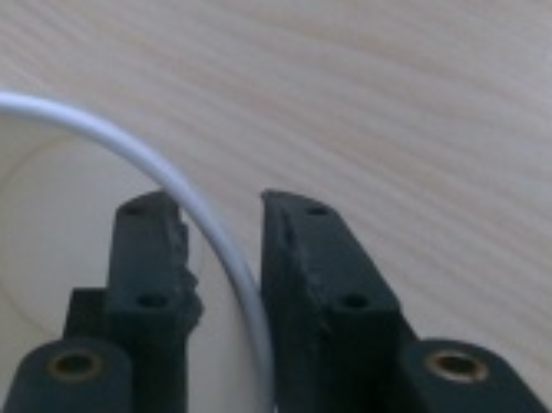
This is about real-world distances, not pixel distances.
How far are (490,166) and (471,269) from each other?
0.04 metres

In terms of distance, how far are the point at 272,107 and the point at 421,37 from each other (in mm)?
59

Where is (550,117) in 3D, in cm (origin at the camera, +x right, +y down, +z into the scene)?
(8.4, -2.8, 24.1)

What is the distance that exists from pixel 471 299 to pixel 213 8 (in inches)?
4.80

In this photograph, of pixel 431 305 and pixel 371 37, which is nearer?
pixel 431 305

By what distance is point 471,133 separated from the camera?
0.23m

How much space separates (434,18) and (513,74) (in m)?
0.03

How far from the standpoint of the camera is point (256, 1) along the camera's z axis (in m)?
0.24

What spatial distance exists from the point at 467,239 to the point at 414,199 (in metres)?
0.02

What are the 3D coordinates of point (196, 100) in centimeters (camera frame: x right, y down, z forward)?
(-2.5, -3.3, 22.2)

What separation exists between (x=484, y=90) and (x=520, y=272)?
62 millimetres

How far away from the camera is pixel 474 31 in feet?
0.83

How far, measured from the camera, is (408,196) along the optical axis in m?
0.22

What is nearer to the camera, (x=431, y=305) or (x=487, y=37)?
(x=431, y=305)

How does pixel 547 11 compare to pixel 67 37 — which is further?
pixel 547 11

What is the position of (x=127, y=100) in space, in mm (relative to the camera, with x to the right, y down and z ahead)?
(-46, -33, 218)

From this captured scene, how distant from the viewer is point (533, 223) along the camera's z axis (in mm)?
222

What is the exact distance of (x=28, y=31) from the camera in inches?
8.79

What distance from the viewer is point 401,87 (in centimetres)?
23.7

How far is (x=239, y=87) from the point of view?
0.744 feet

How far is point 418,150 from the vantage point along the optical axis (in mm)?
227
